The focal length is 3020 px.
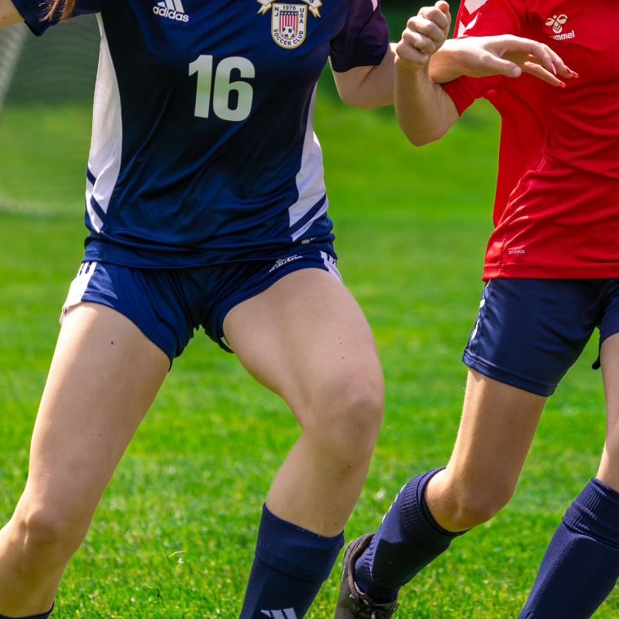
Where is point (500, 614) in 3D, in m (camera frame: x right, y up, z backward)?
(0.64, -1.02, -10.16)

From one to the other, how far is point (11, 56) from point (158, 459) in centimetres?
2173

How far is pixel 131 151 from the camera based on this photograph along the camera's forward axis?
8175 mm

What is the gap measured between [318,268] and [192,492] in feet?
17.4

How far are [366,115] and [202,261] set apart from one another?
174 feet

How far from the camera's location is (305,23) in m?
8.11

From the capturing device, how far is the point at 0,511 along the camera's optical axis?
499 inches

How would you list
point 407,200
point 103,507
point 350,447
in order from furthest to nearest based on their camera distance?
1. point 407,200
2. point 103,507
3. point 350,447

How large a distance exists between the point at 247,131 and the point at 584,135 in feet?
3.39

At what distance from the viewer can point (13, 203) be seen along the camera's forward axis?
3740 centimetres

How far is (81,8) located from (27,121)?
3534 centimetres

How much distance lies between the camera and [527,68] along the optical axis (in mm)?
7734

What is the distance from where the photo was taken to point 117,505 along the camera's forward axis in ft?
42.7

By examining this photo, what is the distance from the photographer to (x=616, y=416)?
7931mm

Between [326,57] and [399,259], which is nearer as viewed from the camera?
[326,57]

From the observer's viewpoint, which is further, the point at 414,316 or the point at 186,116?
the point at 414,316

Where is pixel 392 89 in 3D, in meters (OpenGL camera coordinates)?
(0.23, 0.62, -8.55)

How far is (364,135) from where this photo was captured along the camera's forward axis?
190 ft

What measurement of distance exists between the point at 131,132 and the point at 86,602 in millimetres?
2727

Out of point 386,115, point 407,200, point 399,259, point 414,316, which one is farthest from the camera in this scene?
point 386,115

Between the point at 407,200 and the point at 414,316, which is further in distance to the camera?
the point at 407,200

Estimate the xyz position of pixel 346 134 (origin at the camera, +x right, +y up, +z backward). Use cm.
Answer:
(71, 335, -5781)

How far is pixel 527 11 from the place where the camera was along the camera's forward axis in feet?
27.7
